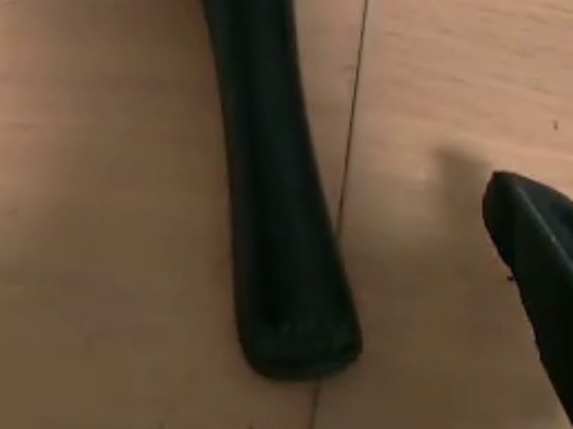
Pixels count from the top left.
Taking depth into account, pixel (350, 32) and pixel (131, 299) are 96 mm apart.
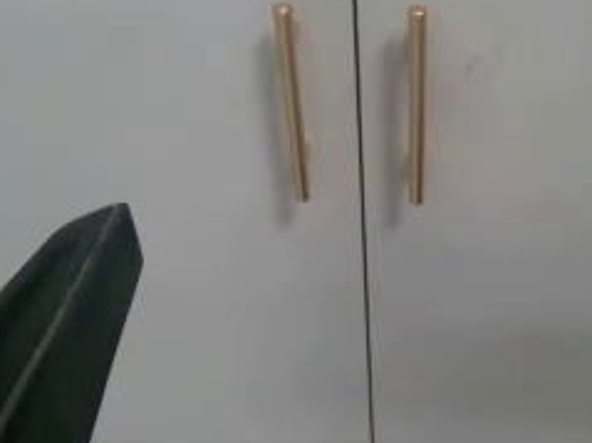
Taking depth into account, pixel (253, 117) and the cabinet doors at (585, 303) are 327 mm apart.
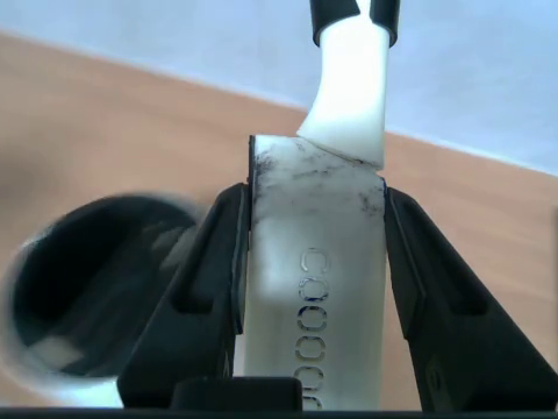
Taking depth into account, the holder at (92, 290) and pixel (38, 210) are 393 mm apart.
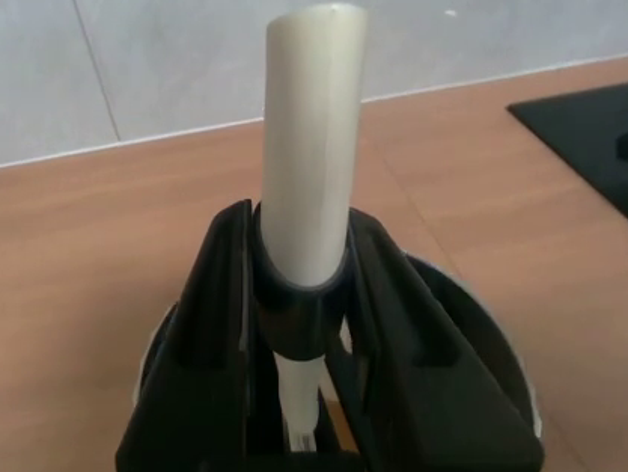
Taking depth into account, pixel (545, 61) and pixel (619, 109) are 144 mm apart.
